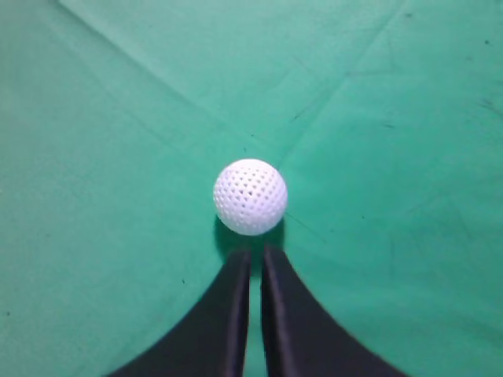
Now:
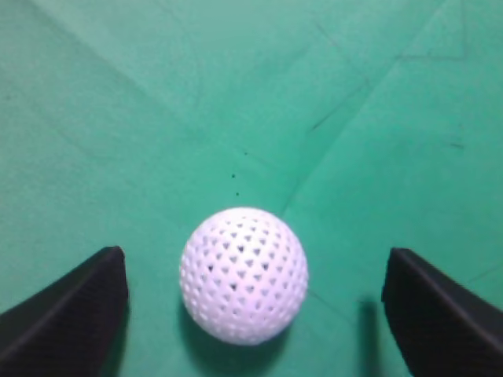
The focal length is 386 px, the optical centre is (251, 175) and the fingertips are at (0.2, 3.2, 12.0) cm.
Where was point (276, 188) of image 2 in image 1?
[272, 156]
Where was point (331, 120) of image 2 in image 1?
[306, 113]
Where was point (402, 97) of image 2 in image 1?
[352, 98]
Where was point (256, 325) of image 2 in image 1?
[258, 220]
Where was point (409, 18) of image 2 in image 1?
[354, 49]
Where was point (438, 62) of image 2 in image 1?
[374, 75]
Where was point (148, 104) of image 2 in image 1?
[193, 108]
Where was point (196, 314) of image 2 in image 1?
[222, 214]
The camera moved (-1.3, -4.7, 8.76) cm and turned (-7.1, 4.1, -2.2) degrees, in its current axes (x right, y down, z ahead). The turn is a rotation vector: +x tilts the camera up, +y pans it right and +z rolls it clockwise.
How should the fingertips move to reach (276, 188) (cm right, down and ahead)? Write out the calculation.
Same point in image 1: (272, 156)
Lens distortion: small
With the camera's turn undone = (272, 156) rotated by (7.1, -4.1, 2.2) degrees = (246, 108)
Disparity in y = 108 - 188 = -80 px
Pixels from centre = 108 - 175 = -67 px
Depth = (focal length × move down - pixels from centre × move ahead) / disparity = (386 × (-4.7) - (-67) × 8.76) / (-80) = (-1814.2 - (-586.92)) / (-80) = -1227.28 / (-80) = 15.3 cm
Right of the camera = (x - centre x) × depth / focal length = (276 - 251) × 15.3 / 386 = 1.0 cm
Down from the camera = (y - centre y) × depth / focal length = (188 - 175) × 15.3 / 386 = 0.5 cm
Offset = (right, down, depth) - fingertips = (1.0, 0.5, 15.3) - (0.2, 3.2, 12.0) = (0.8, -2.7, 3.3) cm
If I closed now, would that point be between the fingertips? no
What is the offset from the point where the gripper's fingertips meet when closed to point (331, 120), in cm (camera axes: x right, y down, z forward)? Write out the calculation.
Same point in image 1: (306, 113)
Lens distortion: small
With the camera's turn undone = (306, 113) rotated by (7.1, -4.1, 2.2) degrees = (282, 65)
Disparity in y = 65 - 120 = -55 px
Pixels from centre = 65 - 175 = -110 px
Depth = (focal length × move down - pixels from centre × move ahead) / disparity = (386 × (-4.7) - (-110) × 8.76) / (-55) = (-1814.2 - (-963.6)) / (-55) = -850.6 / (-55) = 15.5 cm
Right of the camera = (x - centre x) × depth / focal length = (331 - 251) × 15.5 / 386 = 3.2 cm
Down from the camera = (y - centre y) × depth / focal length = (120 - 175) × 15.5 / 386 = -2.2 cm
Offset = (right, down, depth) - fingertips = (3.2, -2.2, 15.5) - (0.2, 3.2, 12.0) = (3.0, -5.4, 3.5) cm
If I closed now, would that point be between the fingertips? no
